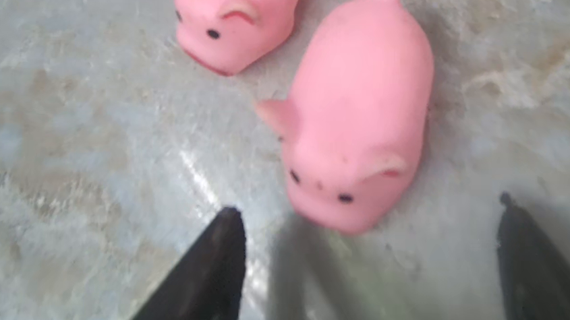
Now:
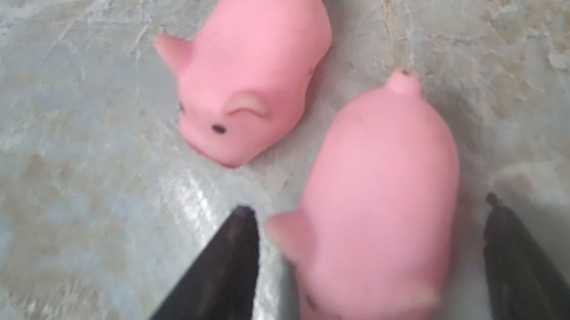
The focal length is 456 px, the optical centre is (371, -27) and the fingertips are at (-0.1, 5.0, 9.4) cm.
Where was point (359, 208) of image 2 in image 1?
[340, 94]
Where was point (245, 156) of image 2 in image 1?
[237, 64]
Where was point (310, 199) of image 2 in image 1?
[296, 88]
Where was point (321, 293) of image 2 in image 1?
[303, 165]
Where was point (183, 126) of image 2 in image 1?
[180, 36]
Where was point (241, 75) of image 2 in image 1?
out of view
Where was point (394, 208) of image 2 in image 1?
[371, 94]
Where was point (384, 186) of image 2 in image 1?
[362, 76]
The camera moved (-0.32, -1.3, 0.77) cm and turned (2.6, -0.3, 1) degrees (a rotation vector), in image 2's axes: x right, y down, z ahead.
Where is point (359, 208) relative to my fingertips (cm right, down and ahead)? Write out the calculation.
Same point in image 1: (340, 94)
Lens distortion: small
Without the rotation = (340, 94) rotated by (-2.6, 0.3, -1) degrees = (344, 117)
Shift in y = 117 − 208 = -91 px
Pixels from centre = 117 − (-27) = 144 px
Depth = (focal length × move down − pixels from centre × move ahead) / shift = (456 × (-1.3) − 144 × 0.77) / (-91) = (-592.8 − 110.88) / (-91) = -703.68 / (-91) = 7.7 cm
Right of the camera ≈ -0.2 cm
Down from the camera ≈ 3.8 cm
From the fingertips = (right, down, depth) − fingertips = (-0.2, 3.8, 7.7) − (-0.1, 5.0, 9.4) = (-0.1, -1.2, -1.7) cm
Between the fingers? no
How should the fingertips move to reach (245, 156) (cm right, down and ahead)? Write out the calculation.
Same point in image 1: (237, 64)
Lens distortion: small
Without the rotation = (237, 64) rotated by (-2.6, 0.3, -1) degrees = (240, 88)
Shift in y = 88 − 156 = -68 px
Pixels from centre = 88 − (-27) = 115 px
Depth = (focal length × move down − pixels from centre × move ahead) / shift = (456 × (-1.3) − 115 × 0.77) / (-68) = (-592.8 − 88.55) / (-68) = -681.35 / (-68) = 10.0 cm
Right of the camera ≈ -2.8 cm
Down from the camera ≈ 3.8 cm
From the fingertips = (right, down, depth) − fingertips = (-2.8, 3.8, 10.0) − (-0.1, 5.0, 9.4) = (-2.7, -1.2, 0.6) cm
Between the fingers? maybe
